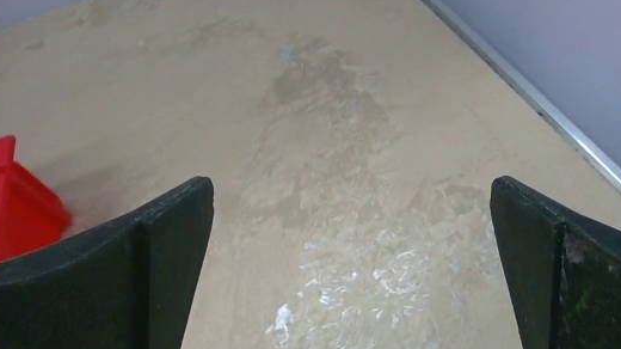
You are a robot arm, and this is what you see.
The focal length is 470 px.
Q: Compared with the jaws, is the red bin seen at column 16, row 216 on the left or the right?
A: Left
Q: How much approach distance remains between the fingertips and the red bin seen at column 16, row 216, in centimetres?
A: 7.3cm
